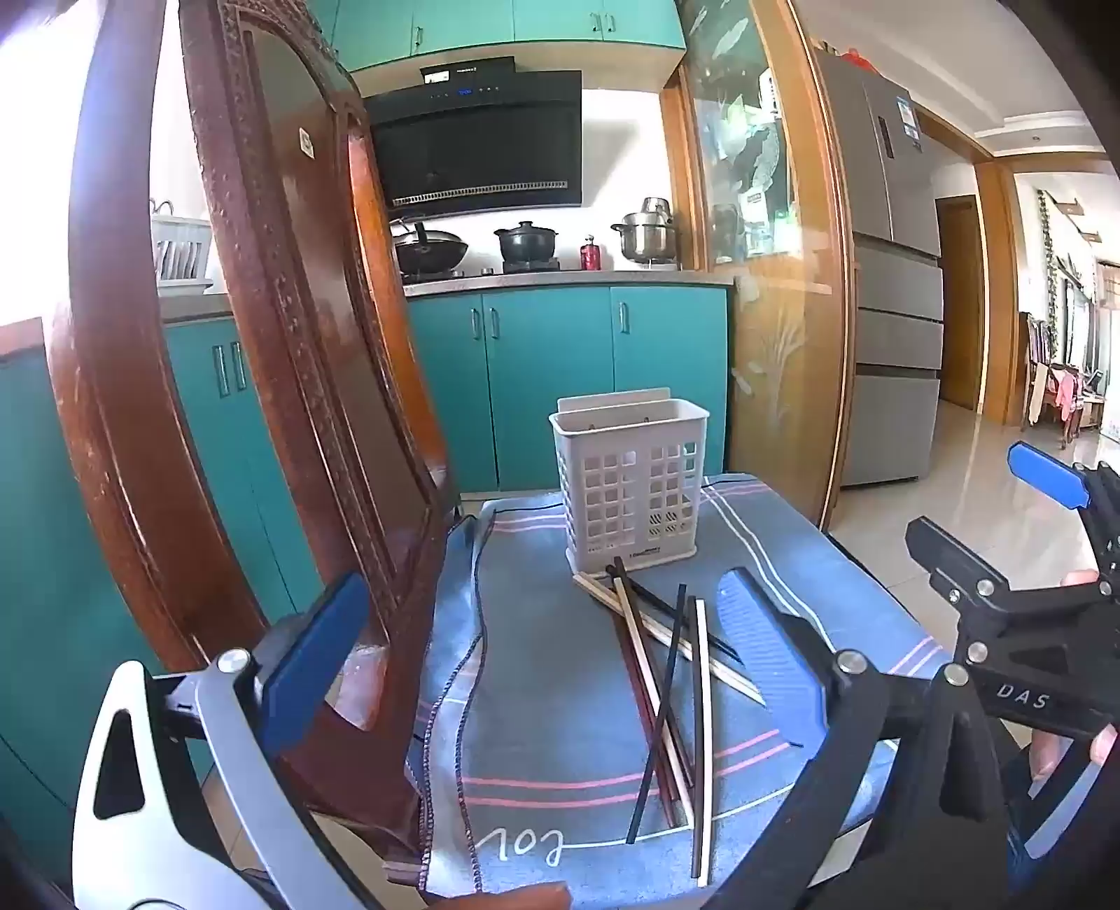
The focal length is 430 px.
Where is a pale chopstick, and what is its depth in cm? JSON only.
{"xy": [604, 595], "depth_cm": 37.7}
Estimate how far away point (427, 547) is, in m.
0.340
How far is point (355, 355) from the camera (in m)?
0.285
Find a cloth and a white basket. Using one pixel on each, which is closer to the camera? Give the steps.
Cloth: at (526, 769), depth ≈ 21.1 cm
White basket: at (628, 450), depth ≈ 37.5 cm
Comparison: 21.1 < 37.5
Closer: cloth
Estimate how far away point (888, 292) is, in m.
1.136
